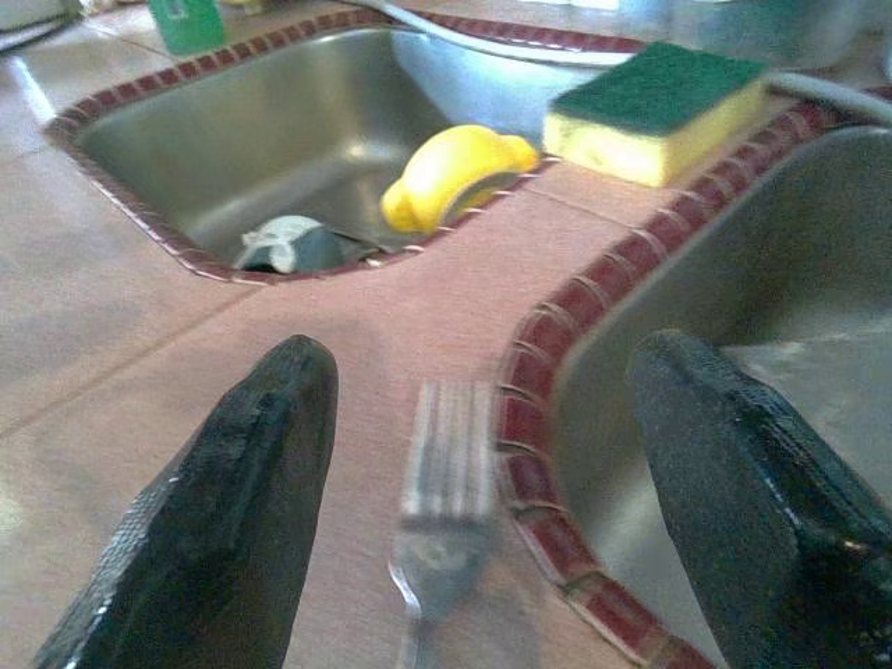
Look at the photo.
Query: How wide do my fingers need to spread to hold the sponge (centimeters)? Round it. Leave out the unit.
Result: 10
